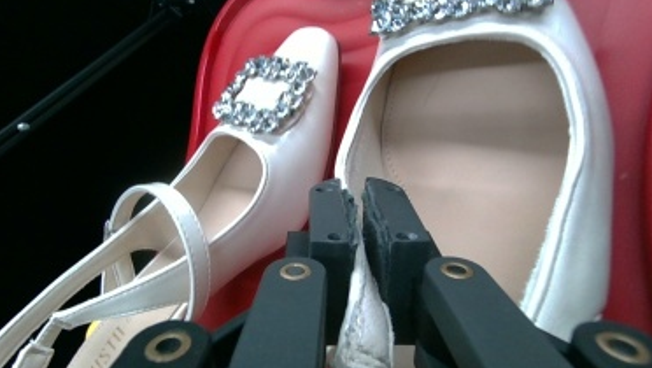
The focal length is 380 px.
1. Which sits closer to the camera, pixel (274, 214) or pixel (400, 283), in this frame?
Pixel (400, 283)
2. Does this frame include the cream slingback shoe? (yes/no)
Yes
